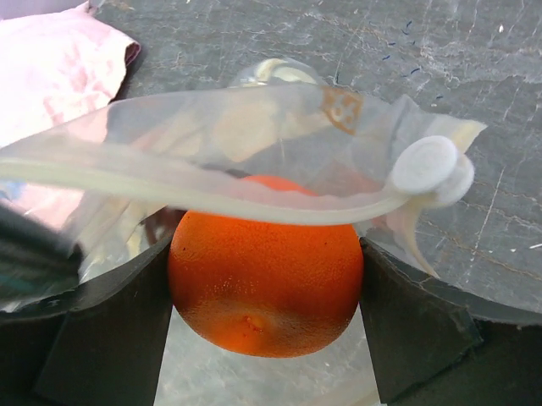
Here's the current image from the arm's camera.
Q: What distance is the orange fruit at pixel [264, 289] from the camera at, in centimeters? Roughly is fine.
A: 11 cm
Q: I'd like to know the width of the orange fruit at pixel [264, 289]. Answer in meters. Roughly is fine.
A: 0.07 m
